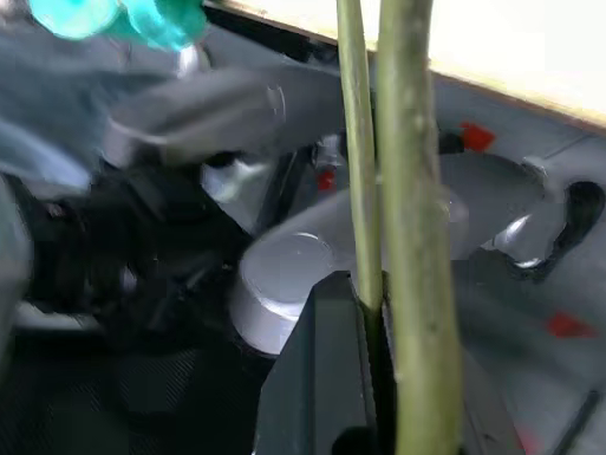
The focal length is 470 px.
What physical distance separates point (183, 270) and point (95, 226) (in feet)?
0.200

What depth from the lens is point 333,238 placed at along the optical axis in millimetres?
304

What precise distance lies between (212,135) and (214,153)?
0.017 m

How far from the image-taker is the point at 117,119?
41.0 cm

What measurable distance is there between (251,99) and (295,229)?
21.0 cm

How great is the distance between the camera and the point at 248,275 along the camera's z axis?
286mm

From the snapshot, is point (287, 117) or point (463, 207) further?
point (287, 117)

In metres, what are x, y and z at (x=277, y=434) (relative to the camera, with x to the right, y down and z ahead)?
(-0.003, 0.027, 0.061)

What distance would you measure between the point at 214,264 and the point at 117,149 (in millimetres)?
155

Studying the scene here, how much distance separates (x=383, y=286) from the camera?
0.080 m

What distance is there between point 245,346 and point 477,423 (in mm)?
246

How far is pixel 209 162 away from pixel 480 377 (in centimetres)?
39.8

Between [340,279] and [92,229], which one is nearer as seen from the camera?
[340,279]

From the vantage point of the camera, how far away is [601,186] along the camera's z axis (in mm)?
695

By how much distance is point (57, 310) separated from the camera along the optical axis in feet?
0.958

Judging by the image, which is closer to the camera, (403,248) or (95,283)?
(403,248)

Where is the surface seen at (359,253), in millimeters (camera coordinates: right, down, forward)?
(10, 5, 82)

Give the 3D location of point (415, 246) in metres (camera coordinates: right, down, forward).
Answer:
(0.013, 0.002, 0.056)

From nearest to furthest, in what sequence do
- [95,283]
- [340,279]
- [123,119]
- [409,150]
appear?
[409,150], [340,279], [95,283], [123,119]

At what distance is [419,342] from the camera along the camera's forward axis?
56mm

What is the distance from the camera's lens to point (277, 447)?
5.9cm

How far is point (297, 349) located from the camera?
2.81 inches

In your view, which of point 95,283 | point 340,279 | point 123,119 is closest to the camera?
point 340,279
